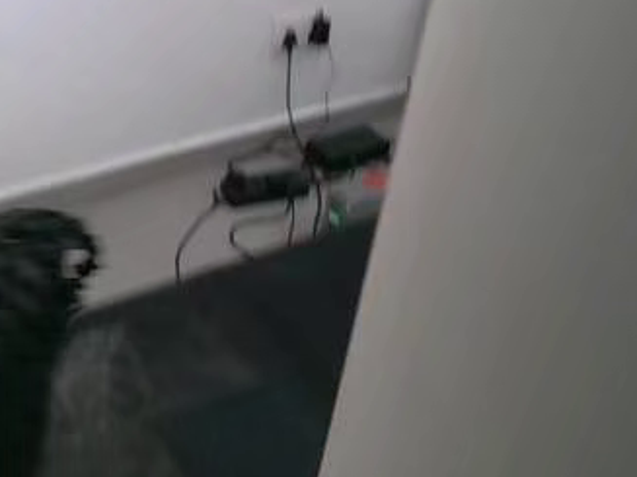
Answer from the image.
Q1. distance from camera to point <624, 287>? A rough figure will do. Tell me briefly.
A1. 48 millimetres, roughly.

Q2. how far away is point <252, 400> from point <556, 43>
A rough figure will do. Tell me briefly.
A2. Estimated: 230 millimetres.

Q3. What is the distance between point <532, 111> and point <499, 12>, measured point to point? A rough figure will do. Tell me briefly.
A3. It comes to 23 millimetres.

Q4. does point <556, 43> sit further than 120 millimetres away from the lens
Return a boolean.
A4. false

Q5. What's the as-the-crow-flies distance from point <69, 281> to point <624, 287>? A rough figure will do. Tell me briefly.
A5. About 62 millimetres.

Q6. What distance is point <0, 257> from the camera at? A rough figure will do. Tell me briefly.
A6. Estimated at 81 millimetres.

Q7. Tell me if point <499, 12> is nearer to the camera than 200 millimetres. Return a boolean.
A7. true

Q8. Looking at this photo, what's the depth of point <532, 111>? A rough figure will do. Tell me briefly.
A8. About 49 millimetres from the camera.

